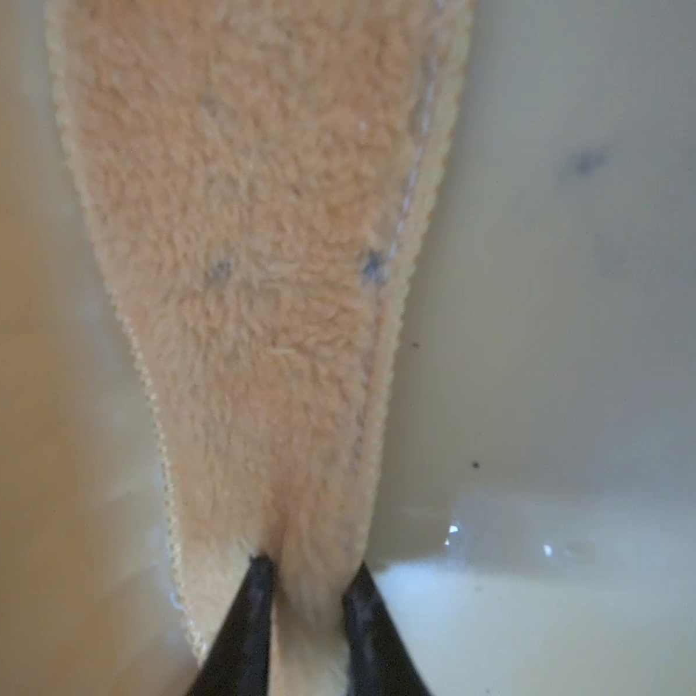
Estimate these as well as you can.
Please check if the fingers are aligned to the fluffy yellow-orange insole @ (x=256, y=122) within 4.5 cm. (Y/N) N
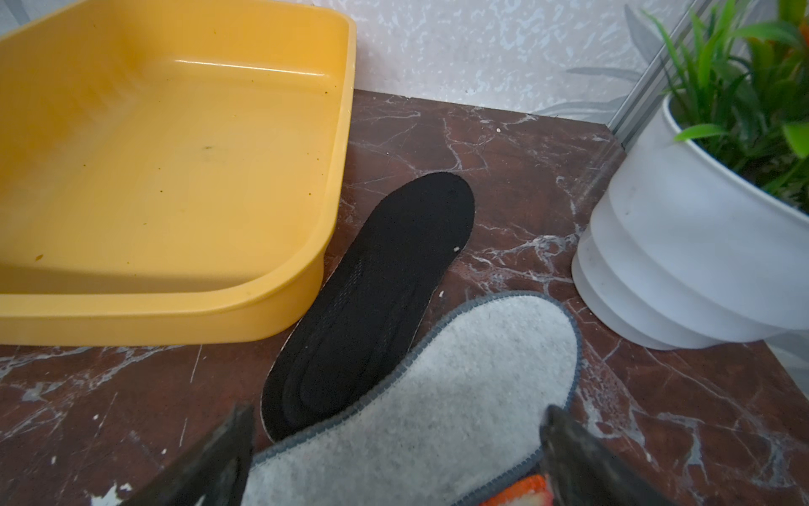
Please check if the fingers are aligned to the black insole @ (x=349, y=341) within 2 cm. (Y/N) N
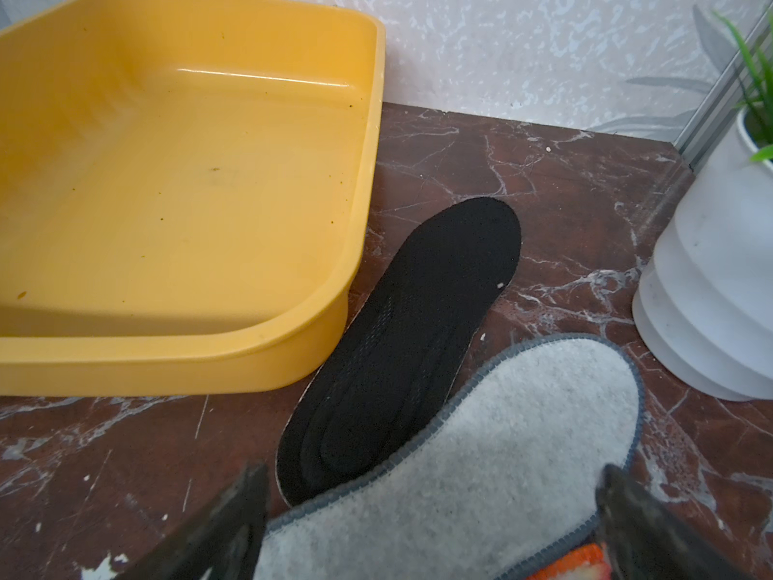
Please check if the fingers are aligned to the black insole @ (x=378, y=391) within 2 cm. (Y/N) N
